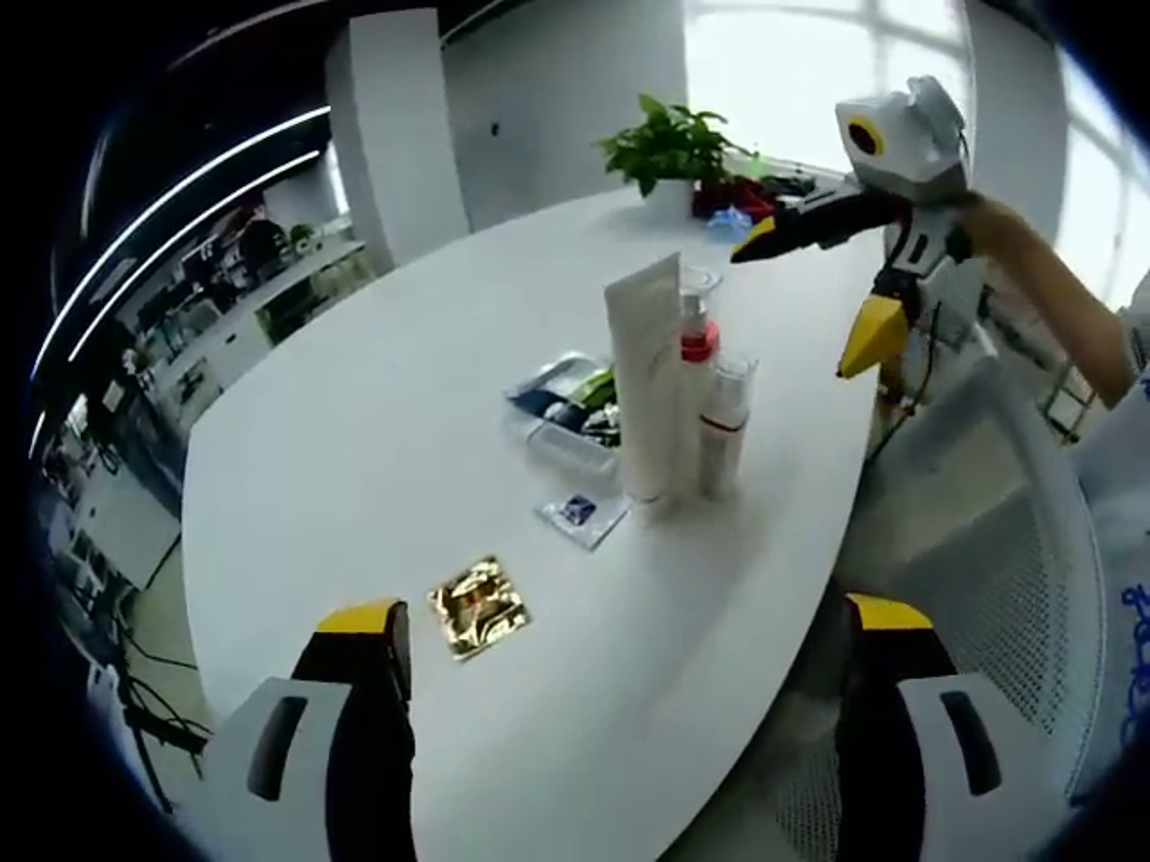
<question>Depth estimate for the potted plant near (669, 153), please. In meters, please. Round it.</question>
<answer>0.73 m.</answer>
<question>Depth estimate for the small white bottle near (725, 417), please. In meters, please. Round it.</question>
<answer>0.23 m.</answer>
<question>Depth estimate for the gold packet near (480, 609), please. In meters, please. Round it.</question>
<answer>0.24 m.</answer>
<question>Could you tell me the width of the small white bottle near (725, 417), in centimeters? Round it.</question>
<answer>The small white bottle near (725, 417): about 3 cm.</answer>
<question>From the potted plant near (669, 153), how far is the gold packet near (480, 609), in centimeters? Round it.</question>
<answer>Roughly 99 cm.</answer>
